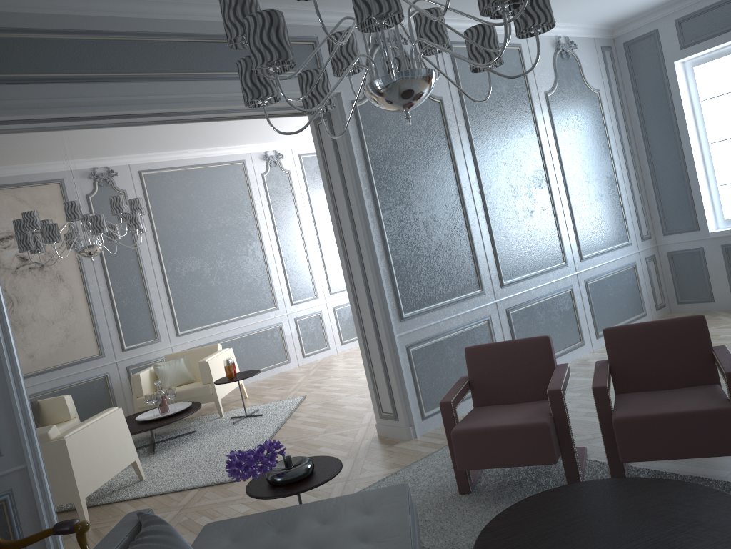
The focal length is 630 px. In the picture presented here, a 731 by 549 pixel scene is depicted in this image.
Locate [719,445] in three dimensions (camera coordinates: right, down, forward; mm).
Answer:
(1360, 698, 2428)

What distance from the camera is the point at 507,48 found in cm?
502

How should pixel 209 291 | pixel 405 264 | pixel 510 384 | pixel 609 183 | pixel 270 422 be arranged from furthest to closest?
pixel 209 291
pixel 609 183
pixel 270 422
pixel 405 264
pixel 510 384

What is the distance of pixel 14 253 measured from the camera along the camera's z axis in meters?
6.04

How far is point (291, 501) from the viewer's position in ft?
11.3

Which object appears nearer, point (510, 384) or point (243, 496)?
point (510, 384)

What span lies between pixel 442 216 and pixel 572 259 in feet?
4.85

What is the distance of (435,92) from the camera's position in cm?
448

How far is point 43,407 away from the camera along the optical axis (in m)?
5.57

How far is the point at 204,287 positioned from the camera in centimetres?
713

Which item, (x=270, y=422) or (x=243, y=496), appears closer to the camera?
(x=243, y=496)

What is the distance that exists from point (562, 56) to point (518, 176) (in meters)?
1.32

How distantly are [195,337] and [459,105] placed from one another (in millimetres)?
4019

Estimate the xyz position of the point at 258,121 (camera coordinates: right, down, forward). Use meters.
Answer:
(-1.10, -1.45, 6.48)

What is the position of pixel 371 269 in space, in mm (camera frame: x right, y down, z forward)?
(38, 40, 3992)

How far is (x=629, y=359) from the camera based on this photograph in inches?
117

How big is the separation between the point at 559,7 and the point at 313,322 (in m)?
4.60

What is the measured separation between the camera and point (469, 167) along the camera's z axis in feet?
15.1

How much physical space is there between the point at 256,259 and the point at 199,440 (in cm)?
282

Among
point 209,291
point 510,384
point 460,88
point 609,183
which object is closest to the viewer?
point 460,88

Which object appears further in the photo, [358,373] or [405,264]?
[358,373]

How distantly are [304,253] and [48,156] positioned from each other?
3103 mm

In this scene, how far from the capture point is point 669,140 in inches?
227
